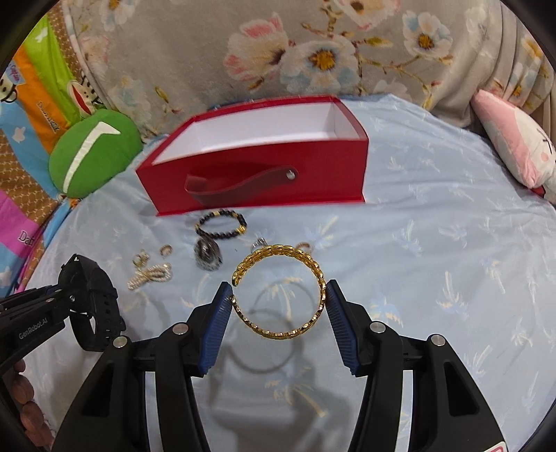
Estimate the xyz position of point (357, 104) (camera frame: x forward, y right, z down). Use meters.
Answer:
(0.473, 0.209, -0.345)

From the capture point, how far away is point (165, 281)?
0.747 feet

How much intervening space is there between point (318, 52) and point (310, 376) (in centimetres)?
63.6

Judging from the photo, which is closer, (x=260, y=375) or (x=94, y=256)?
(x=260, y=375)

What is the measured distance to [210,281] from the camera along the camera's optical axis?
221mm

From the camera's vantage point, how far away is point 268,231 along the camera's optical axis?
0.857ft

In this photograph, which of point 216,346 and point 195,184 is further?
point 195,184

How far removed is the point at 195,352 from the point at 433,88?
2.443ft

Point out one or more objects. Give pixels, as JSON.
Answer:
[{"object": "gold bangle", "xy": [278, 292]}]

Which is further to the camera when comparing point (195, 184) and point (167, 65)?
point (167, 65)

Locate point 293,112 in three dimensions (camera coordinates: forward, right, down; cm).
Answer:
(41.0, 2.9, -25.9)

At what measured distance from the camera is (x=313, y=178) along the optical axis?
26.2 centimetres

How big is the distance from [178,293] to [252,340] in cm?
10.1

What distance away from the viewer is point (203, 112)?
1.837ft

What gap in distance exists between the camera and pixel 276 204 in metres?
0.291

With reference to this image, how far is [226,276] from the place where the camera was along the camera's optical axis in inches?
8.81

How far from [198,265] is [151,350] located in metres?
0.184

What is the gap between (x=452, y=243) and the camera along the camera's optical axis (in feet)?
0.674
